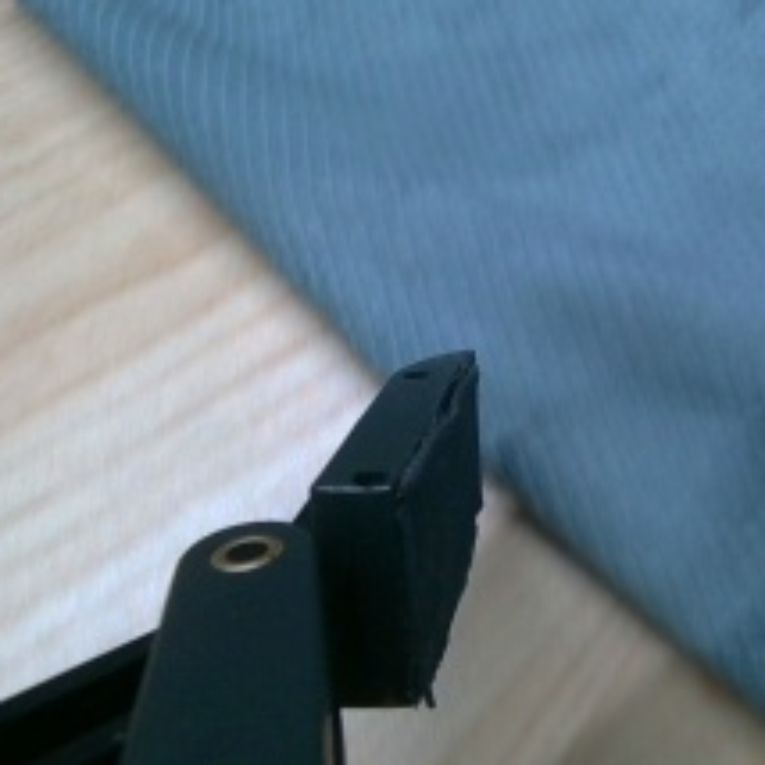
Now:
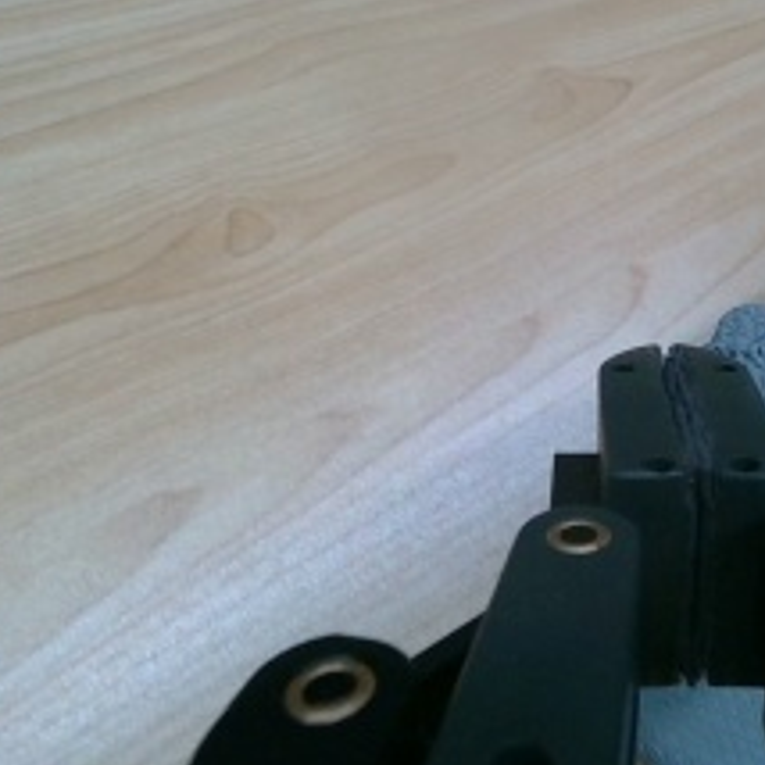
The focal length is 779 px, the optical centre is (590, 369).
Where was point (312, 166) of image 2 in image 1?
out of view
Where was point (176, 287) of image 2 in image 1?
out of view
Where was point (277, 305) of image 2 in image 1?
out of view
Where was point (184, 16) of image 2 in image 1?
out of view
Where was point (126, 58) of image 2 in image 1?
out of view
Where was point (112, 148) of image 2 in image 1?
out of view
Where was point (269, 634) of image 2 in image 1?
out of view
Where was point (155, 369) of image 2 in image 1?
out of view
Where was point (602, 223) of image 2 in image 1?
out of view
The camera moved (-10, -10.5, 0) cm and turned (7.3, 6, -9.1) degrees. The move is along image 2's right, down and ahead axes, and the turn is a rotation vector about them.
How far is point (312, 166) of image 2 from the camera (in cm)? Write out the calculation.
In image 1: out of view, so can't triangulate
Depth by eye ≈ 20.5 cm
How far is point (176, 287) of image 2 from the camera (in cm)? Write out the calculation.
In image 1: out of view, so can't triangulate
Depth by eye ≈ 17.8 cm
